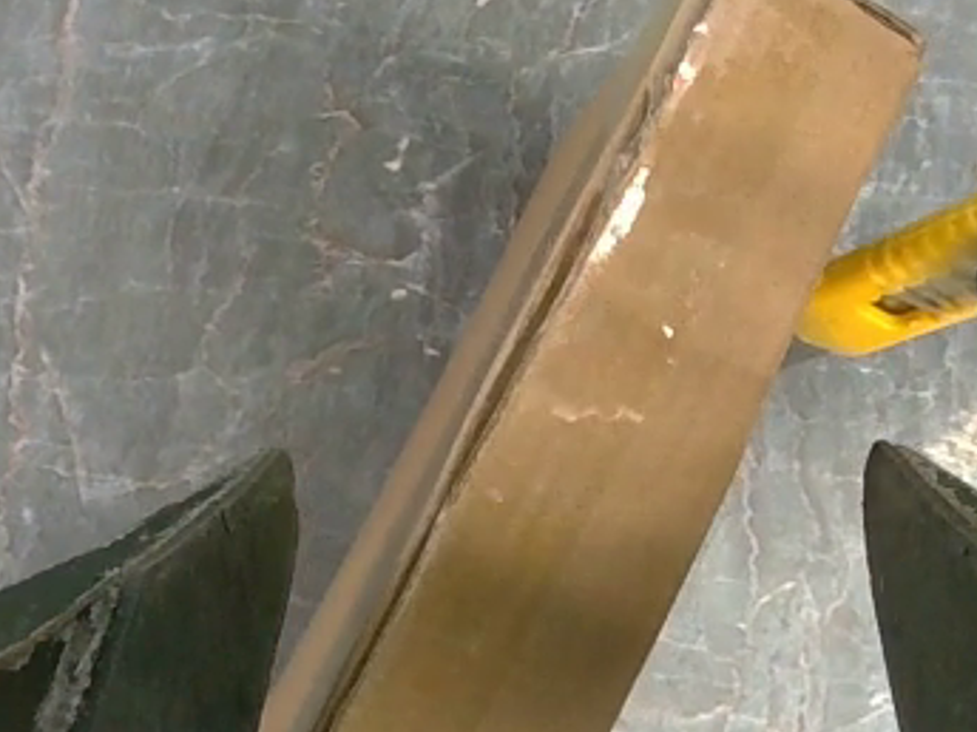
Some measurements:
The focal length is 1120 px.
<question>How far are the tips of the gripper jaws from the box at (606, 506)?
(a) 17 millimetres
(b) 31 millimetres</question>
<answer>a</answer>
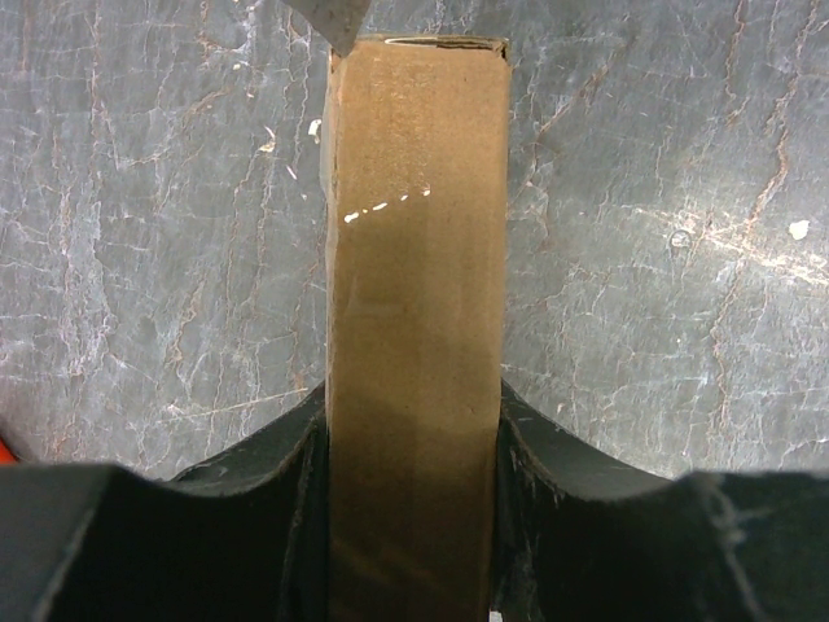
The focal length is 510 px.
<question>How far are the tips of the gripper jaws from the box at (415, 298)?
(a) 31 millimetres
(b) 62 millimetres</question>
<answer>b</answer>
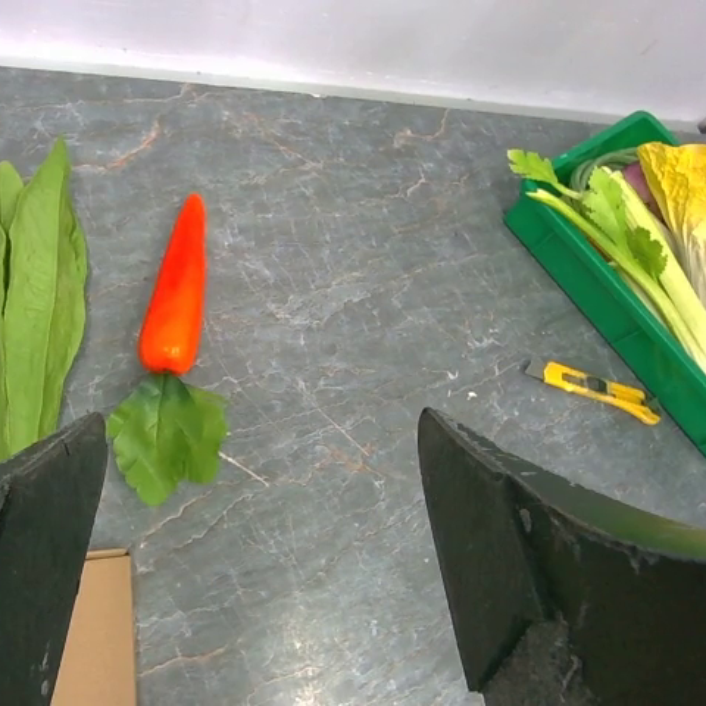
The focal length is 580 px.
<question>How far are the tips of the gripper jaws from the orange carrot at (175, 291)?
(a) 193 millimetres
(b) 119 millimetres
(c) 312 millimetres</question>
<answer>c</answer>
